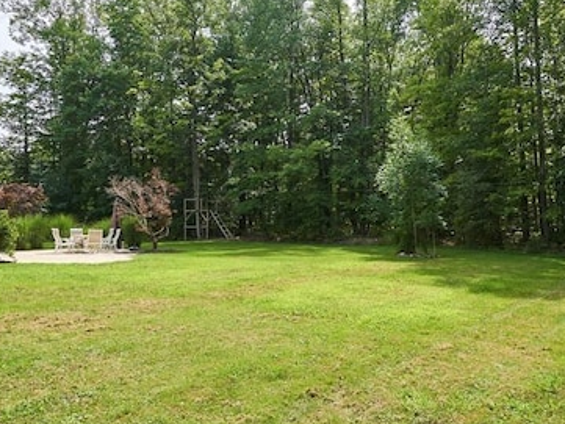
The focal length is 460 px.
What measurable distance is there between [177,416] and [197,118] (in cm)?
2329

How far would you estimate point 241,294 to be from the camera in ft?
23.2

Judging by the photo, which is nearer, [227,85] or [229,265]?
[229,265]

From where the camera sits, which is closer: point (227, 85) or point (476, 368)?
point (476, 368)

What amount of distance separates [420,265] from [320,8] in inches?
686

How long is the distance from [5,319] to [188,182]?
70.9ft

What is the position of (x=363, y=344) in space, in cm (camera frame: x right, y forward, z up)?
(82, 450, -131)

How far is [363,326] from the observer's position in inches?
203

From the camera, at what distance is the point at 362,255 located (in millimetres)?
13944

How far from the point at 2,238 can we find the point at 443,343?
37.9 feet

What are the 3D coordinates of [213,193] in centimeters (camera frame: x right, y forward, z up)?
(-386, 2700, 111)

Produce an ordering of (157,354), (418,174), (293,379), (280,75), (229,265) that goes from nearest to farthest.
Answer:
(293,379), (157,354), (229,265), (418,174), (280,75)

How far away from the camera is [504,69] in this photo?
17004 mm

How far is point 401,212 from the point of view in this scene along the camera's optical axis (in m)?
14.1

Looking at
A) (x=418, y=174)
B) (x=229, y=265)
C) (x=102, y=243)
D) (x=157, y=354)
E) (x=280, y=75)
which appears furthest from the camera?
(x=280, y=75)

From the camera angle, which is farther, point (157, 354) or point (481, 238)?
point (481, 238)

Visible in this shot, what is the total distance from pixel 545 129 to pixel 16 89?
101 ft

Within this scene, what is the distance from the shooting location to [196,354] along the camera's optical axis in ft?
14.2

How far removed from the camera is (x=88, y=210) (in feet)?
89.5

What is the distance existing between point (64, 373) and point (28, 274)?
598 centimetres

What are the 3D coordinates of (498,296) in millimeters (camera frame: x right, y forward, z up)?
(3398, 6923, -1323)

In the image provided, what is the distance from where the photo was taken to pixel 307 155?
847 inches

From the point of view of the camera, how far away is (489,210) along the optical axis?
16750 mm
